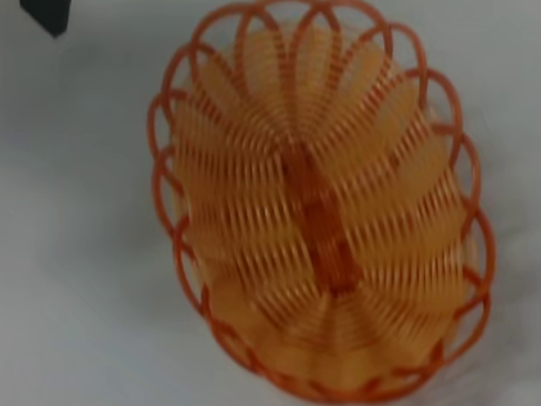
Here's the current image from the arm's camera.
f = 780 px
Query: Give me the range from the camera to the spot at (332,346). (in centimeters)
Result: Roughly 30.5 cm from the viewpoint.
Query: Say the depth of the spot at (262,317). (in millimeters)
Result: 312 mm, roughly.
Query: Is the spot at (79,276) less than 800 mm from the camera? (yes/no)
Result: yes
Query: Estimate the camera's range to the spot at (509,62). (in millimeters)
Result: I'd say 375 mm.
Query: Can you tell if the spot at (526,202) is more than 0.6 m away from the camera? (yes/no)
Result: no
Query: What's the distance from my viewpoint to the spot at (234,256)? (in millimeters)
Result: Looks like 323 mm.
